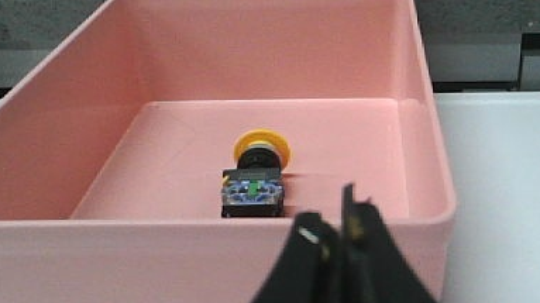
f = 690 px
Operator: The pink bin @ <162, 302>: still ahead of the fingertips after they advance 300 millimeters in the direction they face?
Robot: No.
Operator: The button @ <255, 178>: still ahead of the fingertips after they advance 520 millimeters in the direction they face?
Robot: No.
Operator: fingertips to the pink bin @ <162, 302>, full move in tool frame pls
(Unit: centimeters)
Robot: Go 7.5 centimeters left, 12.8 centimeters down and 15.0 centimeters forward.
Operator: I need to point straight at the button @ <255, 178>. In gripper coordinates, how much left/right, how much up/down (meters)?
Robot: To center the button @ <255, 178> on the tool axis, the gripper moves 0.049 meters left and 0.144 meters down.
